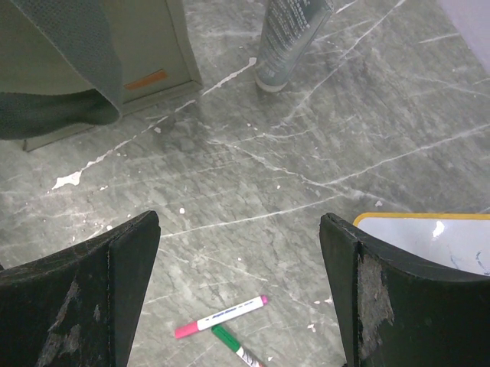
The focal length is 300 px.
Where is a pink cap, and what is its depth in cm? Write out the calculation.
Pixel: (182, 332)
Endpoints: (174, 335), (196, 326)
Size in pixels = √((196 − 174)² + (335 − 326)²) = 24 px
Physical size ≈ 3.0 cm
Depth = focal length × physical size / size in pixels = 300 × 3.0 / 24 = 37.5 cm
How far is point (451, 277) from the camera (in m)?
0.067
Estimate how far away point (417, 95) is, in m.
0.431
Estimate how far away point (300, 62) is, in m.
0.423
